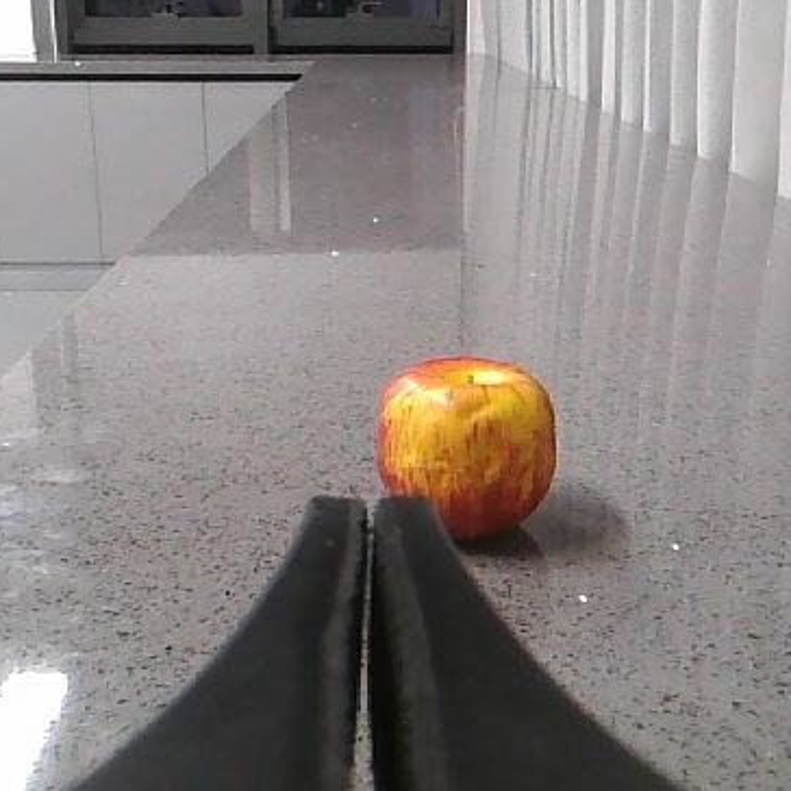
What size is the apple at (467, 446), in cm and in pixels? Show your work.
Real size ≈ 7.3 cm
Edges: (467, 357), (467, 540)
Size in the image = 540 − 357 = 183 px
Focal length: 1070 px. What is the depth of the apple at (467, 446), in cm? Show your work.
Depth = focal length × real size ÷ size in the image = 1070 × 7.3 ÷ 183 = 42.7 cm
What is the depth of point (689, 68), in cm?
155.7
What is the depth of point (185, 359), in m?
0.649
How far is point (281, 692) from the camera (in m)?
0.081
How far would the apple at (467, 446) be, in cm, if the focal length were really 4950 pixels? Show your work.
Depth = focal length × real size ÷ size in the image = 4950 × 7.3 ÷ 183 = 197.5 cm
